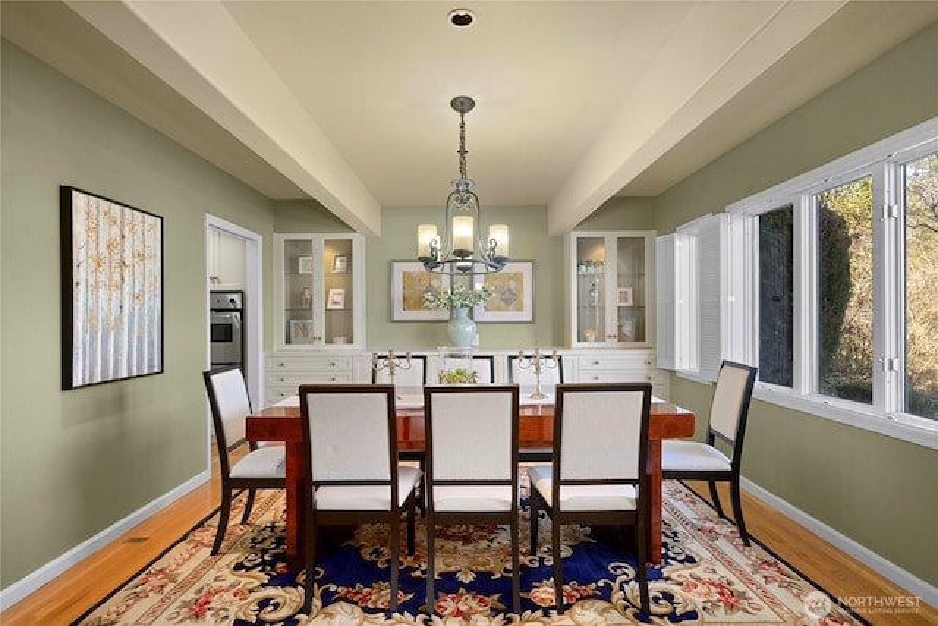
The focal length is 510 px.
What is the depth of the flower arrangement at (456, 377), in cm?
290.5
